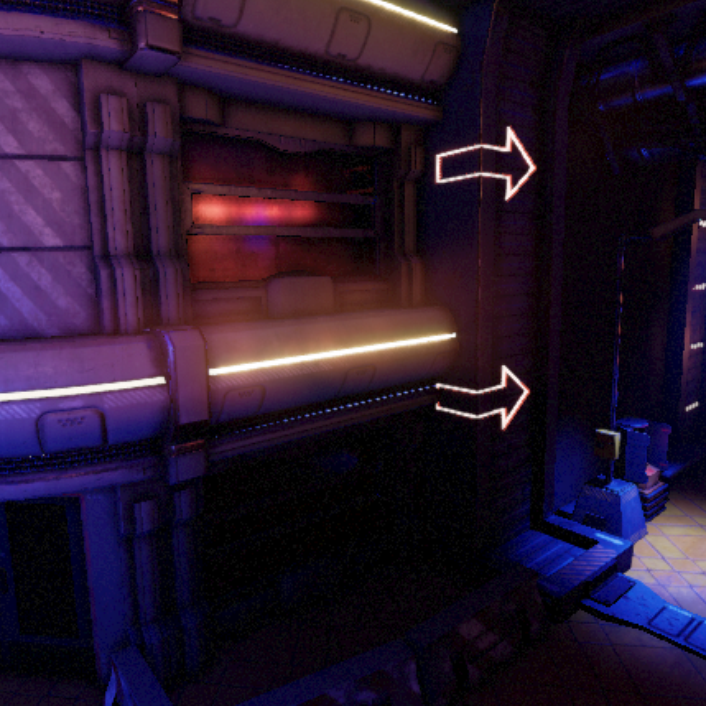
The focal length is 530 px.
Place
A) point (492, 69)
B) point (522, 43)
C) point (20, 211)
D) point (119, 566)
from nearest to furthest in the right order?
point (20, 211)
point (119, 566)
point (492, 69)
point (522, 43)

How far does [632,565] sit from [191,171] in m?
9.88

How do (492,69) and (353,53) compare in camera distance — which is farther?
(492,69)

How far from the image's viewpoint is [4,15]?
470 cm

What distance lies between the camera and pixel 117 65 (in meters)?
5.63

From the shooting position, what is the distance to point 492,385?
31.0 feet

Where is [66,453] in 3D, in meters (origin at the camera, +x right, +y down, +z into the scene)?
(-3.18, 1.11, 5.55)

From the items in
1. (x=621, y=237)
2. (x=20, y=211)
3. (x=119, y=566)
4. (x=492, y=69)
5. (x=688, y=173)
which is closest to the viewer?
(x=20, y=211)

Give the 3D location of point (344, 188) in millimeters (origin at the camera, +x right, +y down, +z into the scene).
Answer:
(-174, -2699, 8609)

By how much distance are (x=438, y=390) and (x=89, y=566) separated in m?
5.99

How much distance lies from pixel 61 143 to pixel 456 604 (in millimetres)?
7524

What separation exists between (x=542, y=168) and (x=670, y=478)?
7410 mm

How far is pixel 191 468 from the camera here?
5993 mm

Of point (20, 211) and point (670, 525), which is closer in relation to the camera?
point (20, 211)

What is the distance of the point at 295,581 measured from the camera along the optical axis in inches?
326

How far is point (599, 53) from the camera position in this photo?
32.3 feet

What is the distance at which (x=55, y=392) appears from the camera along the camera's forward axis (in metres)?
5.07

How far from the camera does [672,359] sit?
14.8 metres

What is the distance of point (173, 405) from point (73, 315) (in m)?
1.67

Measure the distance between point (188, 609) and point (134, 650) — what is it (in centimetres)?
90

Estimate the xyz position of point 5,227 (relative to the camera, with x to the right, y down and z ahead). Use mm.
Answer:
(-3870, -1395, 5496)

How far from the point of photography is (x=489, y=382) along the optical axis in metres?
8.98
